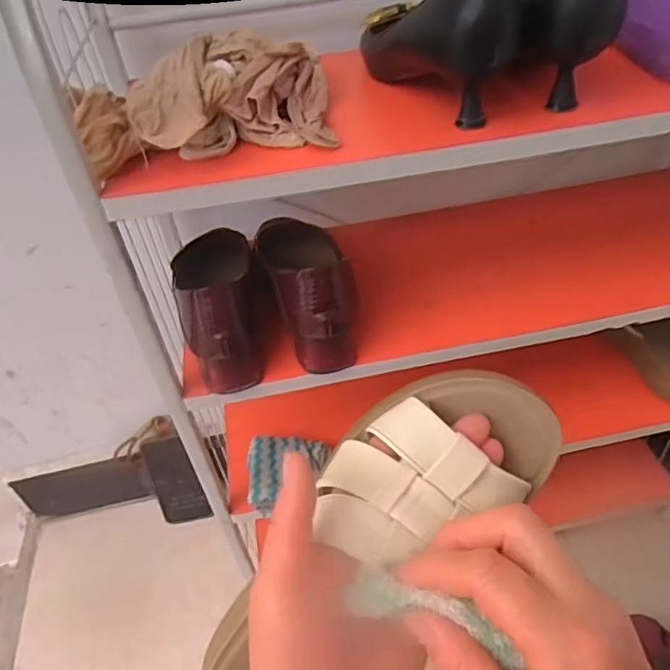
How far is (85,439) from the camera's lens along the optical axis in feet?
2.81

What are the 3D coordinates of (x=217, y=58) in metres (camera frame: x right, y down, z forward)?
(-0.085, -0.200, 0.413)

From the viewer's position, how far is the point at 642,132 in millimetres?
424

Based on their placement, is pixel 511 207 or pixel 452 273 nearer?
pixel 452 273

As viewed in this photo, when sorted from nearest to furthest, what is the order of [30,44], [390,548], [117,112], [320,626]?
[320,626], [390,548], [30,44], [117,112]

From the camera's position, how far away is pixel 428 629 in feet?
0.75

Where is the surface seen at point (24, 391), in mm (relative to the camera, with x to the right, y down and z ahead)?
(-425, 78, 783)

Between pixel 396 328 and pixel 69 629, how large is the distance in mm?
672

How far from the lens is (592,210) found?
2.158 ft

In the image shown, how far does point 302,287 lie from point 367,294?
0.416 feet

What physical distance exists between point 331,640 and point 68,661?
74.2 cm

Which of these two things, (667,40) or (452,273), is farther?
(452,273)

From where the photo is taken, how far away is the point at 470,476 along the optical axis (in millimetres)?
281

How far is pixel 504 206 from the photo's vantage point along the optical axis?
70.7cm

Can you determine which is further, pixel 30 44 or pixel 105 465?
pixel 105 465

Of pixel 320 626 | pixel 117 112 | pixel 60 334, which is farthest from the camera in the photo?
pixel 60 334

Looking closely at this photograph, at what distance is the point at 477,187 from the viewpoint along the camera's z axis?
2.333ft

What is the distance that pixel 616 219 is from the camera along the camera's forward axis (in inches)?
24.97

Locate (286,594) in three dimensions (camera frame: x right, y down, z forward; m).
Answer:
(-0.020, 0.104, 0.230)

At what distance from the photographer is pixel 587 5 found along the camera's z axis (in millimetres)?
359

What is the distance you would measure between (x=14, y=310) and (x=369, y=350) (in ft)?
1.52

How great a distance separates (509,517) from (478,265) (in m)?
0.41

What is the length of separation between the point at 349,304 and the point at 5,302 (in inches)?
18.08
